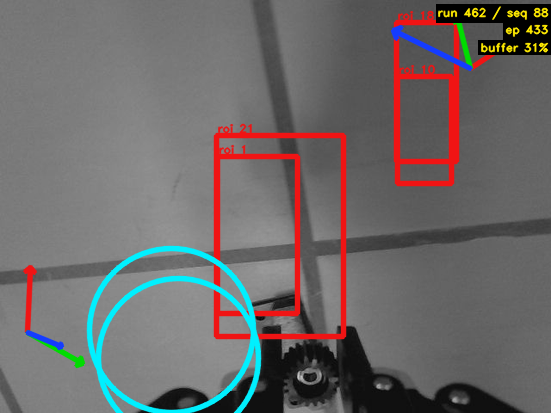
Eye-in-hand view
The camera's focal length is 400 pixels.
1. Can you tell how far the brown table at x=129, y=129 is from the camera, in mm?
219
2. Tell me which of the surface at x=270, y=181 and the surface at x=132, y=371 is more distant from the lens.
surface at x=132, y=371
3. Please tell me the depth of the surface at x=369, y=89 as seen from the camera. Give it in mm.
205
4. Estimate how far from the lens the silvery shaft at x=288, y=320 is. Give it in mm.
254
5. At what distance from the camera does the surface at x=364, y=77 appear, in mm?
204
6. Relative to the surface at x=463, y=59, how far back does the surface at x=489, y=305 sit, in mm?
48
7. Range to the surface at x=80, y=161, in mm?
227
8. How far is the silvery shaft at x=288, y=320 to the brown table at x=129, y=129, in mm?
149
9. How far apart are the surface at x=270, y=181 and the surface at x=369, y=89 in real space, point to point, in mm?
72
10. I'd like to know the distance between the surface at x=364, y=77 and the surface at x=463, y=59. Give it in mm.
49
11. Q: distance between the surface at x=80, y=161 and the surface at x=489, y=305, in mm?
258
